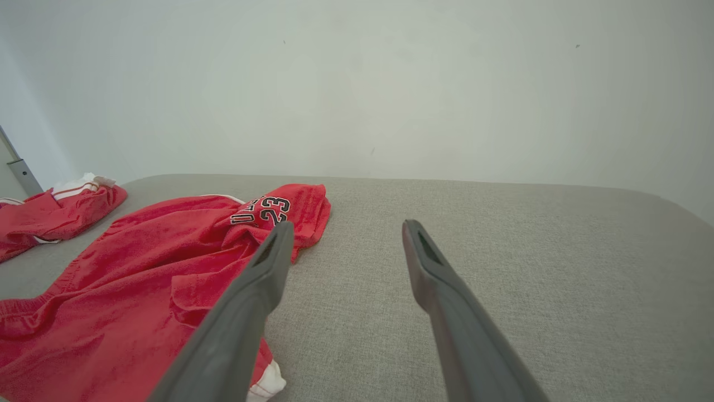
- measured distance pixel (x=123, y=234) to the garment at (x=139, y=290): 0.067 m
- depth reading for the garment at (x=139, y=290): 0.249 m
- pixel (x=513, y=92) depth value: 0.523 m
